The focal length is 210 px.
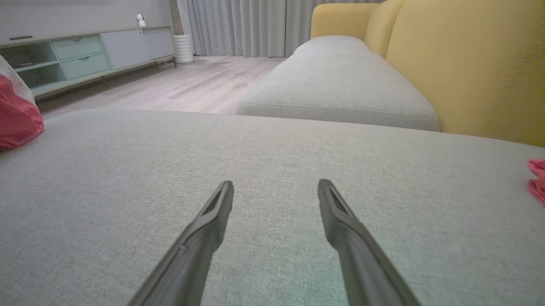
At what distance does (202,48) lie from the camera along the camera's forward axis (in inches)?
149.62

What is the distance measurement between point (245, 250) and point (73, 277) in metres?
0.13

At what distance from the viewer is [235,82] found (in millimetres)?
2163

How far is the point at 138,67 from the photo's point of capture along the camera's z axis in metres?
2.73

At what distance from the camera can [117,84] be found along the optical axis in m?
2.20

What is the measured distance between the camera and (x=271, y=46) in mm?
3511

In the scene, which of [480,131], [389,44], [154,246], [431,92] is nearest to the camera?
[154,246]

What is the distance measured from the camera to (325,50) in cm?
118.3

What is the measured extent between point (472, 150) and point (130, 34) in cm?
289.7

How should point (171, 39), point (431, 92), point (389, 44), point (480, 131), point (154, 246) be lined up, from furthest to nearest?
1. point (171, 39)
2. point (389, 44)
3. point (431, 92)
4. point (480, 131)
5. point (154, 246)

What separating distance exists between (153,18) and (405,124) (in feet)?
11.77

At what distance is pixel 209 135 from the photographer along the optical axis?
1.021 feet

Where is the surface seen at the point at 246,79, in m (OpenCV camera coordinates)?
(-0.278, -0.972, 2.252)

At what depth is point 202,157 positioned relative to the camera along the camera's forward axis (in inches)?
10.14

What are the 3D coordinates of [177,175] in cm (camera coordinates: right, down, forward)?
(-10.4, 0.7, 23.1)

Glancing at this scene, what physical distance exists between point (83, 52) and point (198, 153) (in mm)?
2360

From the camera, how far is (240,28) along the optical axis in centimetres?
346.8

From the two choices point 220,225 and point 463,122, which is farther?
point 463,122

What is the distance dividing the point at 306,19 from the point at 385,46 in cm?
236.9

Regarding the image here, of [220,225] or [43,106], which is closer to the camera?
[220,225]

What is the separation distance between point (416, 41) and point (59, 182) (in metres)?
1.16

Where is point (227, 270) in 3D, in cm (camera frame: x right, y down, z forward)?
(-3.2, 7.1, 14.7)
